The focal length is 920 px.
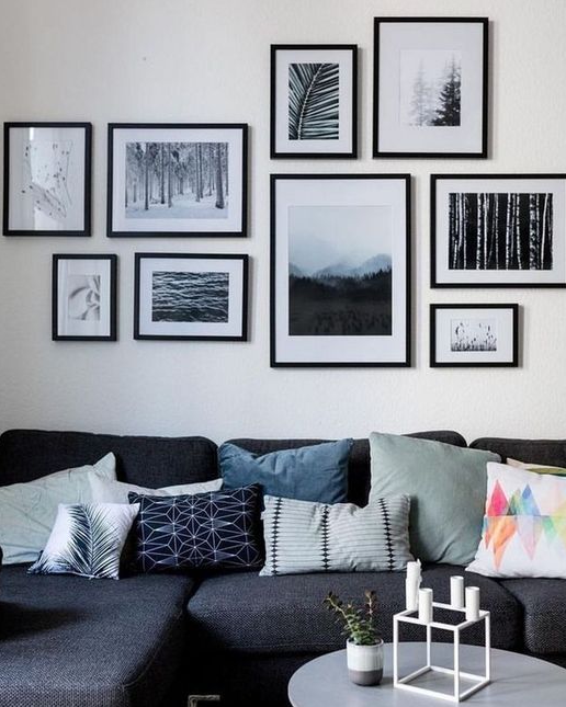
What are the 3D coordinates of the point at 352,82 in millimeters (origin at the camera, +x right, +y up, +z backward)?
(270, 1052, -3553)

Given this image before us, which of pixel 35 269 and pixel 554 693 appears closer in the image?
pixel 554 693

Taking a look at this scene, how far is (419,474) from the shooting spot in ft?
10.1

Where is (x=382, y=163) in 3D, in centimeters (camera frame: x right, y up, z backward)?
(39, 74, -357)

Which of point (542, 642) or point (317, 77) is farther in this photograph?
point (317, 77)

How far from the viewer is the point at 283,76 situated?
3.56m

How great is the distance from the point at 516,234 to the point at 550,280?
0.73 ft

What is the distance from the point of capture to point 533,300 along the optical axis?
357 cm

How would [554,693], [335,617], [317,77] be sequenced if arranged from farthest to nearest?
[317,77]
[335,617]
[554,693]

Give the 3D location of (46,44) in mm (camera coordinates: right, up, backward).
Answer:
(-923, 1208, -3581)

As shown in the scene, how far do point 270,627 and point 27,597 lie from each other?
678 mm

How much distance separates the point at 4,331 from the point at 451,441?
5.79 feet

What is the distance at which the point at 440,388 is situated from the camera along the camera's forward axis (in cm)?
357

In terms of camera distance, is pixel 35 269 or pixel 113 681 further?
pixel 35 269

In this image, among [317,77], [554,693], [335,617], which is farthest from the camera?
[317,77]

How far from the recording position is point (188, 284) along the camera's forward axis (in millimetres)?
3562

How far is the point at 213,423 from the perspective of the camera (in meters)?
3.57

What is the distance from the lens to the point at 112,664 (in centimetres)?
204

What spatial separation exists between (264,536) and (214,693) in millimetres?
532

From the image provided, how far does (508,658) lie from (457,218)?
6.14 ft

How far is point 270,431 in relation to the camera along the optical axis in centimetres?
357

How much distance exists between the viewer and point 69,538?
9.32 feet

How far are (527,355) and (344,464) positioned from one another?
93cm
